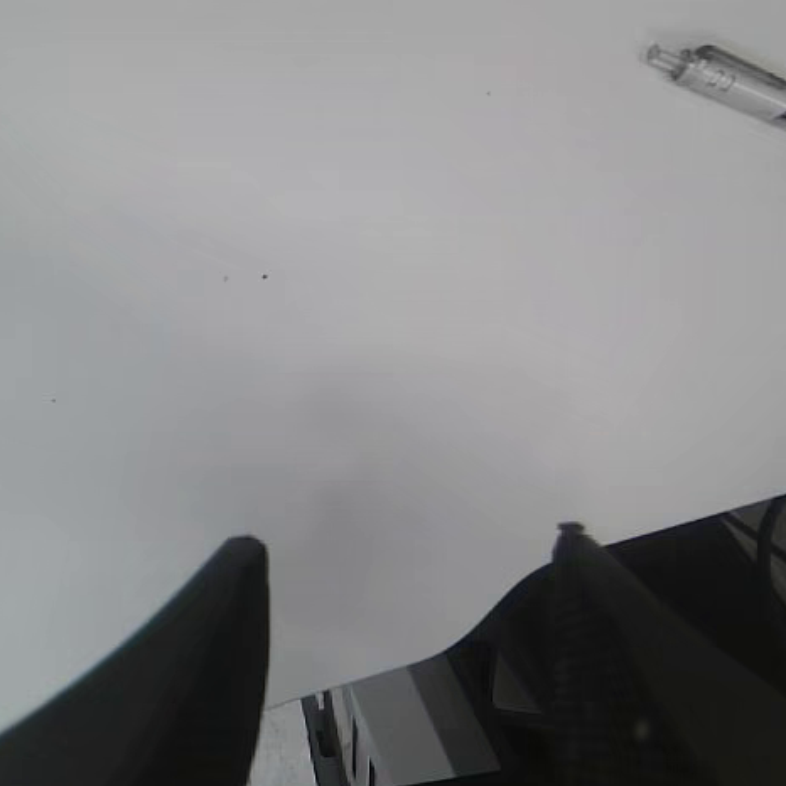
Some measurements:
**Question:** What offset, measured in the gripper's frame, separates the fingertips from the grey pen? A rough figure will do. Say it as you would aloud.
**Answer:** right eleven centimetres, up seven centimetres, forward twenty-one centimetres

